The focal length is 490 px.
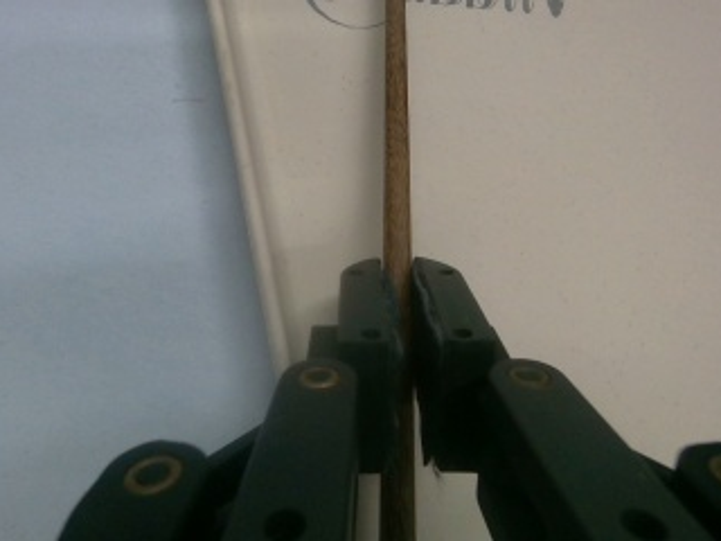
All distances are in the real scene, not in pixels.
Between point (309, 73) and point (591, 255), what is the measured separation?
0.10 meters

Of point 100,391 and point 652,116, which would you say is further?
point 652,116

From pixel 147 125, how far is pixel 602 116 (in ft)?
0.47

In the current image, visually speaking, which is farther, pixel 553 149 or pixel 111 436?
pixel 553 149

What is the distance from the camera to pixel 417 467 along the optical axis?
94mm

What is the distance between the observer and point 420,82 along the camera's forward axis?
0.473 feet

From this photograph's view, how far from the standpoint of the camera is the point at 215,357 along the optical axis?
0.10m

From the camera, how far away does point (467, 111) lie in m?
0.15

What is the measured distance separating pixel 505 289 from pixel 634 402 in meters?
0.05

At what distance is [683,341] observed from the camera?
153mm

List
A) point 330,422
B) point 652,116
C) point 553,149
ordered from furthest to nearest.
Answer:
point 652,116, point 553,149, point 330,422

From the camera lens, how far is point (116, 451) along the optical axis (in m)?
0.09

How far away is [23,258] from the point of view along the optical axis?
9.8 centimetres

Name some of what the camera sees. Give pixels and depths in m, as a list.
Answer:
- chopstick (395, 136): 0.130 m
- tray (602, 226): 0.154 m

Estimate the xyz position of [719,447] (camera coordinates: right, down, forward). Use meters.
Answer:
(0.045, 0.022, 0.061)

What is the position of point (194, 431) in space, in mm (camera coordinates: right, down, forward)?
(-34, 33, 100)

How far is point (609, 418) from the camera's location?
0.445ft

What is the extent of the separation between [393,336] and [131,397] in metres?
0.06
